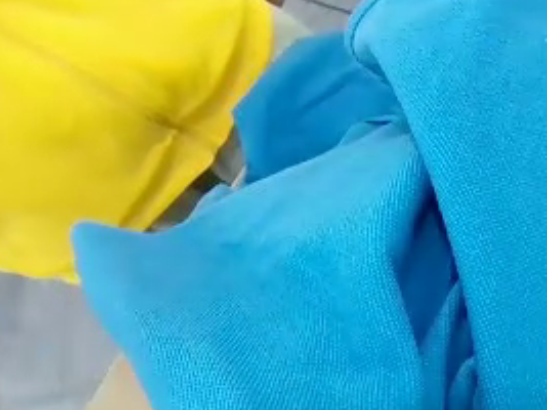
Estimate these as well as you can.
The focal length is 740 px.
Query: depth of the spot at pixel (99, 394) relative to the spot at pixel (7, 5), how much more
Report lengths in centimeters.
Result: 8.3cm
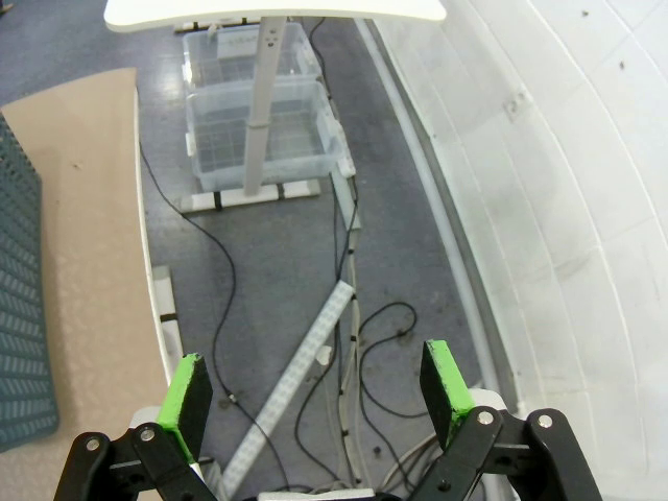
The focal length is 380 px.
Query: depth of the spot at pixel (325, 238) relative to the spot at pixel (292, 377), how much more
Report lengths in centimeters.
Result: 18.2cm
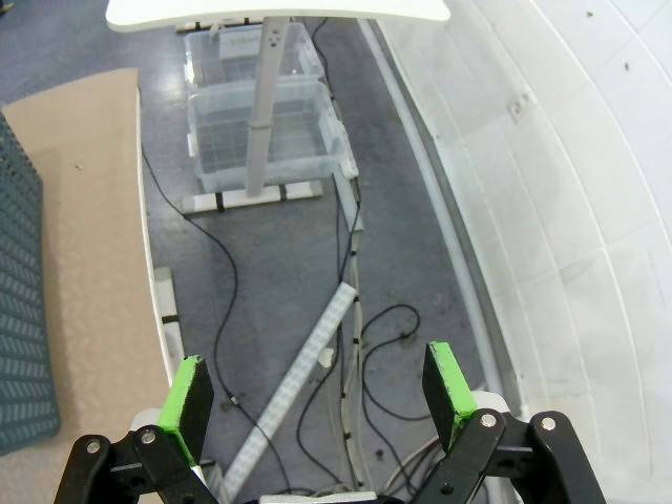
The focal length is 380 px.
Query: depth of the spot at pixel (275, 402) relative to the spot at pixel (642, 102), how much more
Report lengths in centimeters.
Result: 50.5cm
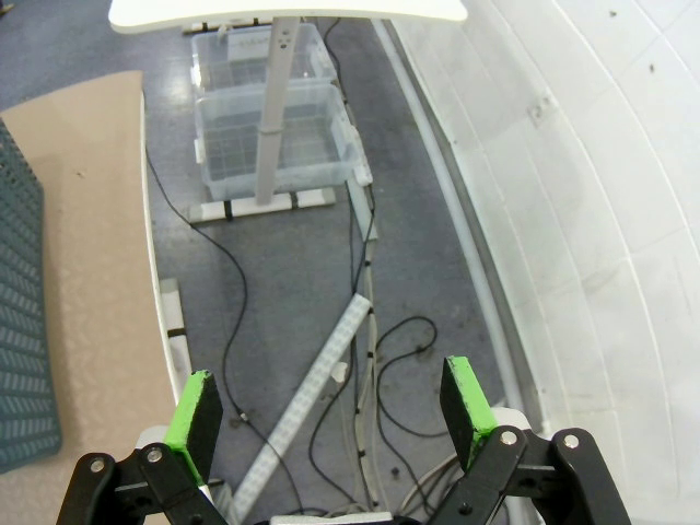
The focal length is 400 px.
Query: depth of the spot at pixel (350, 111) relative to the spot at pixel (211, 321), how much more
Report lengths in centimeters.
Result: 37.1cm
